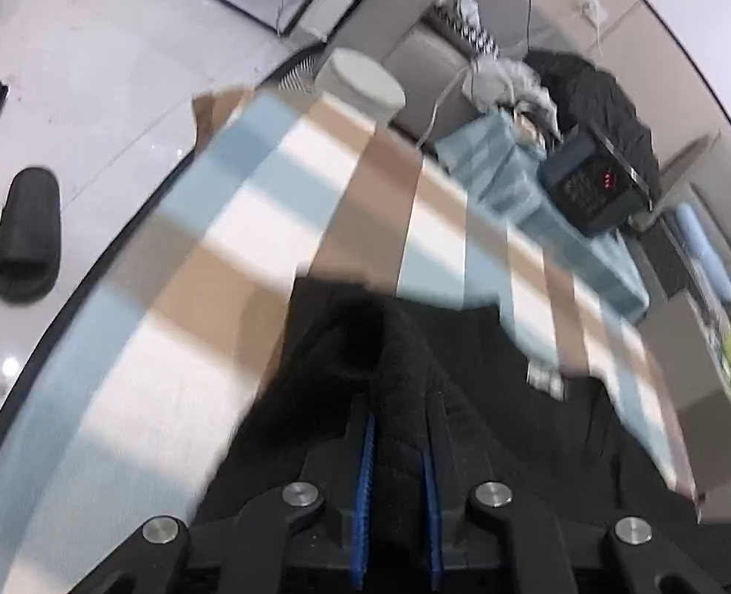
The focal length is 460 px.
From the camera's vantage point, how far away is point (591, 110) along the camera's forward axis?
5.266 feet

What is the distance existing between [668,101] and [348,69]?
2.191 metres

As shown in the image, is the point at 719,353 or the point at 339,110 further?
the point at 719,353

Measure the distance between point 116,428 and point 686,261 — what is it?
287.9cm

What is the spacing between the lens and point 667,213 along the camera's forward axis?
255.4 cm

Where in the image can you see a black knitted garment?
[484,415]

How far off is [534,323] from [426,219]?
5.98 inches

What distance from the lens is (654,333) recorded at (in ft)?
3.597

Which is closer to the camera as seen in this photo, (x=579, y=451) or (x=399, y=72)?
(x=579, y=451)

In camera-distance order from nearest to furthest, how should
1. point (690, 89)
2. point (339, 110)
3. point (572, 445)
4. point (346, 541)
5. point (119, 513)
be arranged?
point (346, 541) → point (119, 513) → point (572, 445) → point (339, 110) → point (690, 89)

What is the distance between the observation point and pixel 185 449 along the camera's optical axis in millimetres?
180

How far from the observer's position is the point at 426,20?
1.506m

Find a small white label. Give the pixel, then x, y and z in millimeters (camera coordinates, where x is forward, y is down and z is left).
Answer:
(546, 378), at (388, 75, -165)

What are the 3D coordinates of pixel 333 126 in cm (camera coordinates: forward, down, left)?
(41.7, -16.3, 3.2)

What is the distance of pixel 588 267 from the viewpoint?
115.1 cm

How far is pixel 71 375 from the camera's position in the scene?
0.169 m

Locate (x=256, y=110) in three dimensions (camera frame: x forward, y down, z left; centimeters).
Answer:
(35.5, -15.6, 9.4)

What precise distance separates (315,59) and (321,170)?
4.769 ft

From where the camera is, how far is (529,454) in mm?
316
